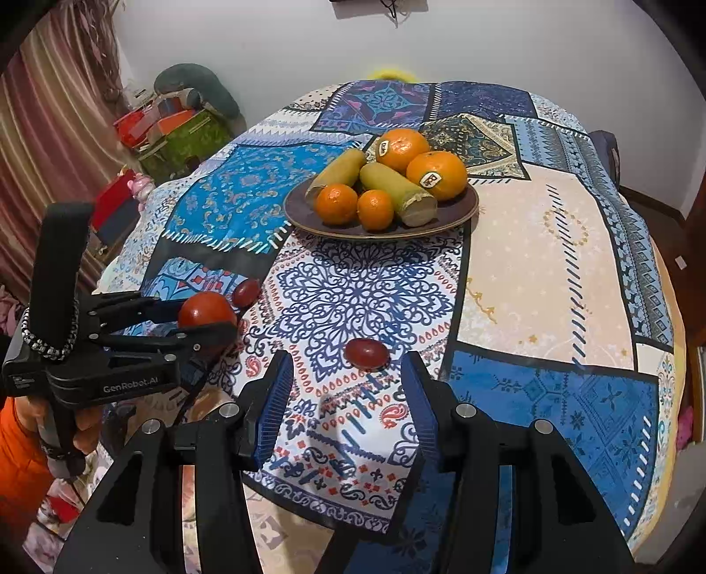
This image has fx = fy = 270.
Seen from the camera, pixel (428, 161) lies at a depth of 9.0 inches.
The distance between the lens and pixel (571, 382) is 5.2 inches.
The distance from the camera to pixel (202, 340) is 6.4 inches.
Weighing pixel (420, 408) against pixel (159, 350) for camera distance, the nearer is pixel (420, 408).
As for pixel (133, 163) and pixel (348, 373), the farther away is pixel (133, 163).
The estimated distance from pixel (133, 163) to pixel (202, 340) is 67.4 inches.
